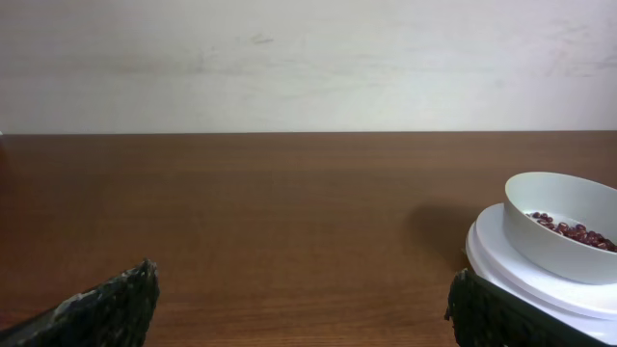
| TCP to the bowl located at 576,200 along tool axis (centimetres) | 20 |
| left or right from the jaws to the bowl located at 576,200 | right |
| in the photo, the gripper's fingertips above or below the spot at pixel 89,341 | above |
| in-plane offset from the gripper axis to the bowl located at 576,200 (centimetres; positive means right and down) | 28, 9 |
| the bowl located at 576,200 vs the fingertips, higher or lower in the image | higher |
